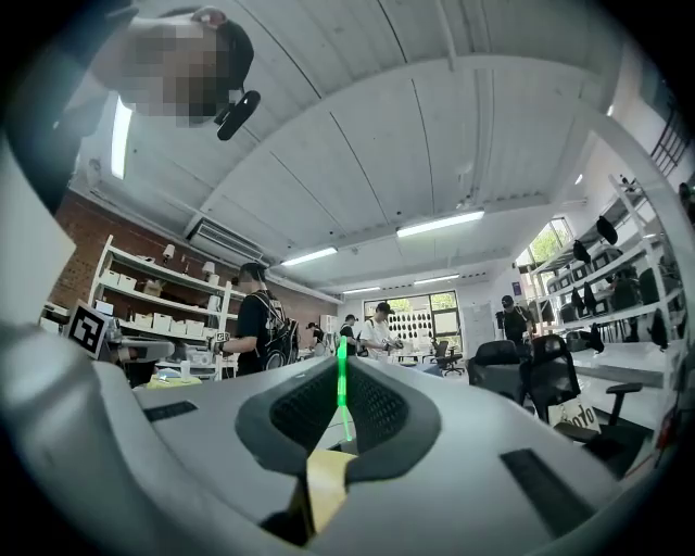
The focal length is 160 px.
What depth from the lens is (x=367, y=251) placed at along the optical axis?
11.648ft

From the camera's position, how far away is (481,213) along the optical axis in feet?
5.598

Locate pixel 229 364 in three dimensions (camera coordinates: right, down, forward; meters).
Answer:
(-2.051, 1.563, 2.306)

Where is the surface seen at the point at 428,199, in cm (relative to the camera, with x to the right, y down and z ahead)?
(116.3, -108.5, 207.6)

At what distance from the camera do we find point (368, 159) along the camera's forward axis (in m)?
1.568

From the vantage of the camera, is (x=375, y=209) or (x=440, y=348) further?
(x=440, y=348)

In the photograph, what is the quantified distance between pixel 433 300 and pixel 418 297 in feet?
1.912

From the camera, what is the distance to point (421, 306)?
5465mm

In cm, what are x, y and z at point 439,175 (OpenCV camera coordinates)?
(113.5, -122.8, 167.4)

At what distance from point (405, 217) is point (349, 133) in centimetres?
157.5

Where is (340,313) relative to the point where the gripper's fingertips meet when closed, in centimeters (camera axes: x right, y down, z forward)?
(-24.4, 144.8, 624.8)

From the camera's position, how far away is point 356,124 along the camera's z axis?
3.950 feet

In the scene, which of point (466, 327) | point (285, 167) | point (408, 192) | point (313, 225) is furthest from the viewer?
point (466, 327)

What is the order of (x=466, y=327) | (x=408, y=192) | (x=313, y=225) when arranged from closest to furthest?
1. (x=408, y=192)
2. (x=313, y=225)
3. (x=466, y=327)

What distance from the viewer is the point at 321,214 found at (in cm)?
246.1

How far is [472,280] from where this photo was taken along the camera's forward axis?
4.937 m

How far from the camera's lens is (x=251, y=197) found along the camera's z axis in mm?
2017

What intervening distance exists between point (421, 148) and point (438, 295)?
17.108ft

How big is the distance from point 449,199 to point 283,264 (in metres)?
3.106

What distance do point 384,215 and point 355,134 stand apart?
53.03 inches

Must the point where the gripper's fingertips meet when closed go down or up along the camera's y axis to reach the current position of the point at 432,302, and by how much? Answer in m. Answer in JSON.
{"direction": "down", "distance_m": 0.926}

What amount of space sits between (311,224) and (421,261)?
288.1cm

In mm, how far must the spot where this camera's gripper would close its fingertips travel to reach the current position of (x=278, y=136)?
1747

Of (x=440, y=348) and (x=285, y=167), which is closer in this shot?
(x=285, y=167)

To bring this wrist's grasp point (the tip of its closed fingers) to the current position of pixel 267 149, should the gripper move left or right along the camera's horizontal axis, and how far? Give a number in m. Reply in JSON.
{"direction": "left", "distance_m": 0.739}

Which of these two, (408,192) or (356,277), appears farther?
(356,277)

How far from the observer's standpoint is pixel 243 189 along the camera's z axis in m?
1.869
